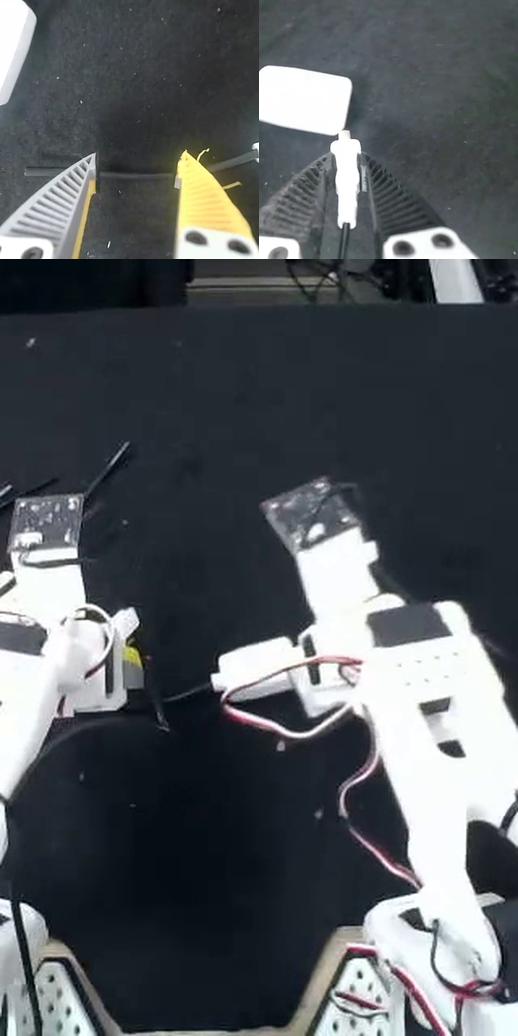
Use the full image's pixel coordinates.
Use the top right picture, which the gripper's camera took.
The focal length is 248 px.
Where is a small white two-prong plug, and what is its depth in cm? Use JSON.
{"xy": [345, 180], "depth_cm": 11.8}
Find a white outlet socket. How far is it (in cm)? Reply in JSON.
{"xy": [299, 101], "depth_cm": 13.3}
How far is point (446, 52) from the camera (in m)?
0.151
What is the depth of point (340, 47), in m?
0.148
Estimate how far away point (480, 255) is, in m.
0.175
